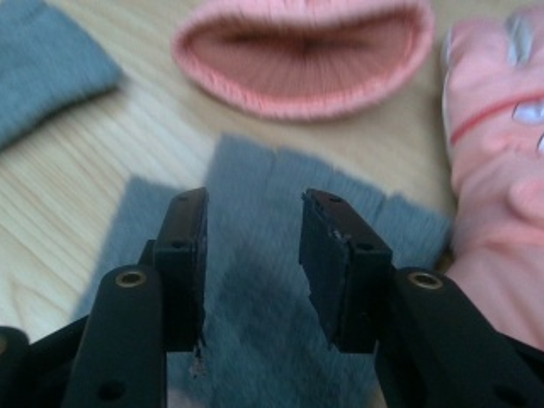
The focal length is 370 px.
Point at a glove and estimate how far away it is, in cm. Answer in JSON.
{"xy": [303, 60], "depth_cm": 15.5}
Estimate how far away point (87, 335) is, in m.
0.06
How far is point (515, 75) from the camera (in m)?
0.14
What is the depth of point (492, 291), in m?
0.10
